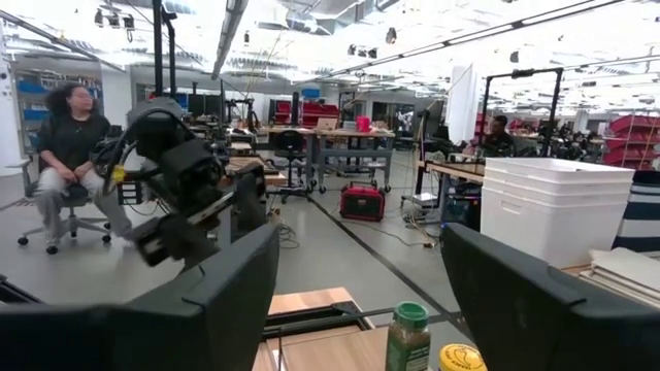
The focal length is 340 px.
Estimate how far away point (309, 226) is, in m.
3.950
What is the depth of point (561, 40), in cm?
485.3
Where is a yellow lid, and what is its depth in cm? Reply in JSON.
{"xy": [452, 355], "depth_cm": 35.4}
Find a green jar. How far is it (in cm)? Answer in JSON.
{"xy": [408, 335], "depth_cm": 42.4}
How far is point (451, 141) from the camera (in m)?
3.906
